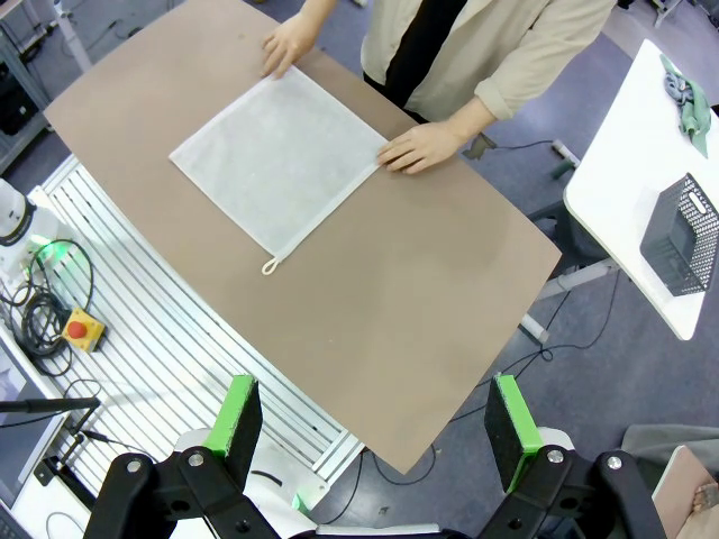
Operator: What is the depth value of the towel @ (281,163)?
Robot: 80.6 centimetres
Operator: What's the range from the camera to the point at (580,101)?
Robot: 221.9 centimetres
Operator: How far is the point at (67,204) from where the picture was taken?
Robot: 84.7 centimetres
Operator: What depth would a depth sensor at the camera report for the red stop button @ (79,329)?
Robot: 69.9 centimetres
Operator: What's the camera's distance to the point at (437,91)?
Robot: 89.2 centimetres
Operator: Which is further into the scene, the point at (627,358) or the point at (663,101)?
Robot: the point at (627,358)
